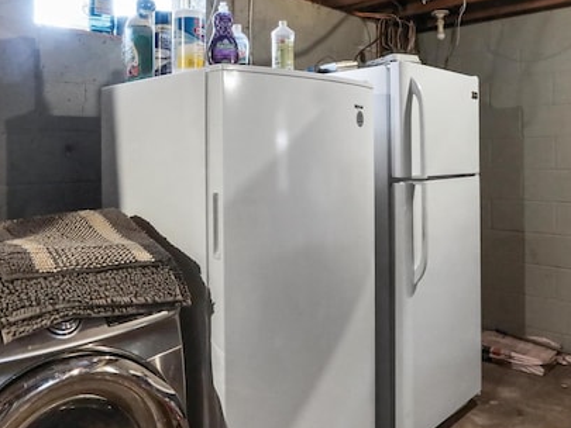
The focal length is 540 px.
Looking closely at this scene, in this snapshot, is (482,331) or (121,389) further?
(482,331)

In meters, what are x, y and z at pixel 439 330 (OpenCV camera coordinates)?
(0.68, 0.51, 2.39)

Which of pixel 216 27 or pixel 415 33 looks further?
pixel 415 33

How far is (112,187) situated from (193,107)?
1.91ft

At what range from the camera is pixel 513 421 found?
8.58 ft

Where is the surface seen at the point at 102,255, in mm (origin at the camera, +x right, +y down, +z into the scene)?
(-494, 111, 1460)

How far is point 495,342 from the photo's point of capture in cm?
344

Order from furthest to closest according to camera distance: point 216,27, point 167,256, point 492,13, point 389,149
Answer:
point 492,13 > point 389,149 > point 216,27 > point 167,256

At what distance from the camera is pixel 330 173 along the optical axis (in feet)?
5.95

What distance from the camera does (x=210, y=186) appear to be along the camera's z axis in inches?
61.5

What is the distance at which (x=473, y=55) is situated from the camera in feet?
11.9

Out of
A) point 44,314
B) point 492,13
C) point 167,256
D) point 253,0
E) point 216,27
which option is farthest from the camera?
point 492,13

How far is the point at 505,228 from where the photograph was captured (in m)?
3.55

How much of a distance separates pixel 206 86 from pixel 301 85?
31cm

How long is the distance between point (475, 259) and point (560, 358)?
1162 millimetres

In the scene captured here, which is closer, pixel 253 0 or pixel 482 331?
pixel 253 0

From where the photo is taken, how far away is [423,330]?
7.52 ft

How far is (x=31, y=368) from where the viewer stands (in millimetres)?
1238

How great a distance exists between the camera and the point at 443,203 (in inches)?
93.7

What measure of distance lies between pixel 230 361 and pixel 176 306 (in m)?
0.23

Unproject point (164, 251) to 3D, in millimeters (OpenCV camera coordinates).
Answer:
(-355, 108, 1584)

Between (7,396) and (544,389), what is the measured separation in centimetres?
274

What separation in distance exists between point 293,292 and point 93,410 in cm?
66
